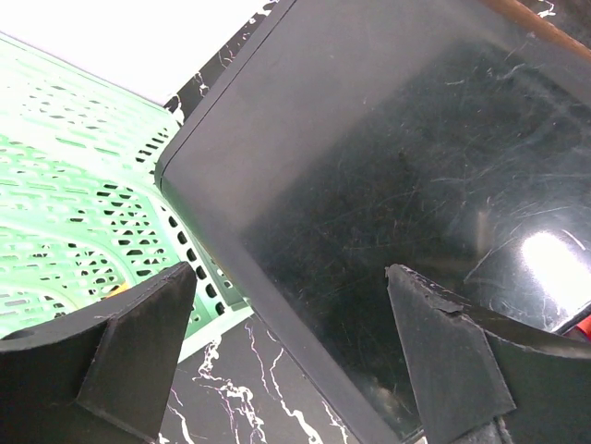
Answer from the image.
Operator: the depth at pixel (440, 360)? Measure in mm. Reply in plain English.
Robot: About 98 mm from the camera.
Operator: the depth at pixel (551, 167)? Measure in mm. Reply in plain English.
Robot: About 136 mm from the camera.
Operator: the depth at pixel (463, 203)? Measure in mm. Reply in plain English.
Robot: About 147 mm from the camera.
